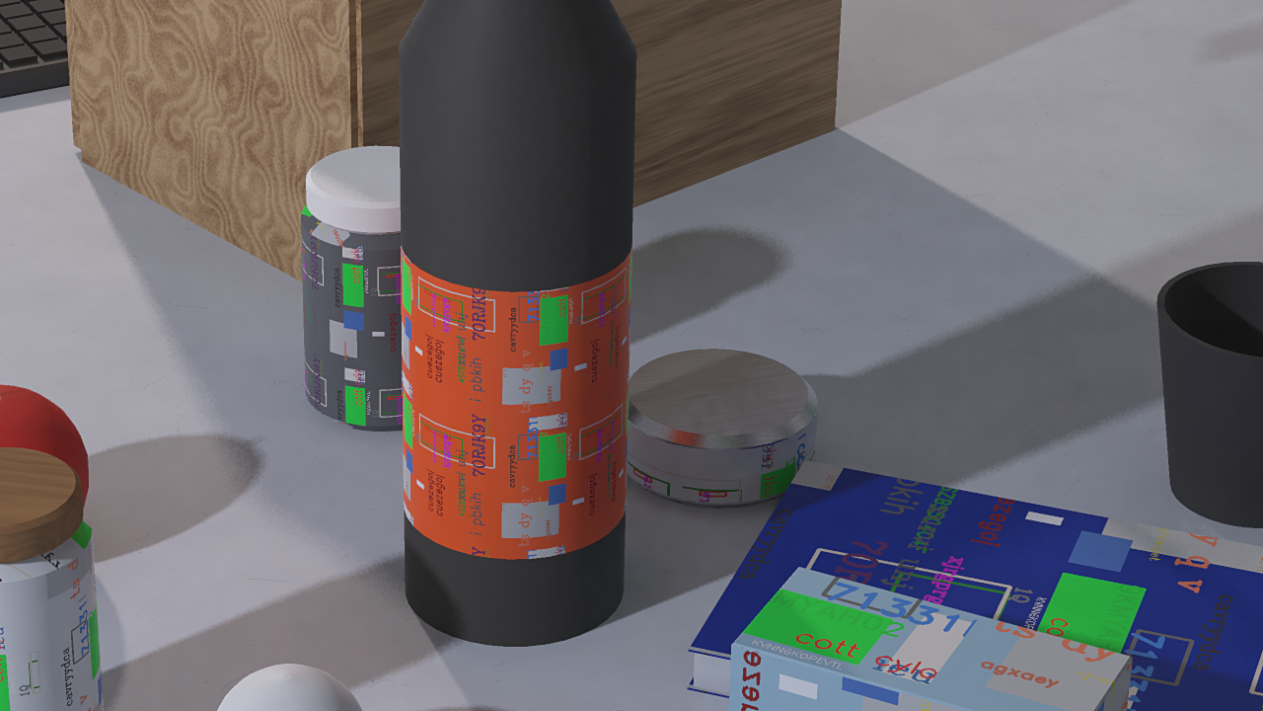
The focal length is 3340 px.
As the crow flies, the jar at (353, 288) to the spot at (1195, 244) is 1.5 feet.
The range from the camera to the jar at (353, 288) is 4.6 feet.
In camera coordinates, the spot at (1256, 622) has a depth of 4.2 feet.
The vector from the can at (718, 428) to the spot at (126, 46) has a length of 1.3 feet.
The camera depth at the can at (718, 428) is 4.6 feet.
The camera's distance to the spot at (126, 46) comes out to 5.3 feet.
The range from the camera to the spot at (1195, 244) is 5.4 feet.
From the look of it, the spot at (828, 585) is 4.0 feet from the camera.
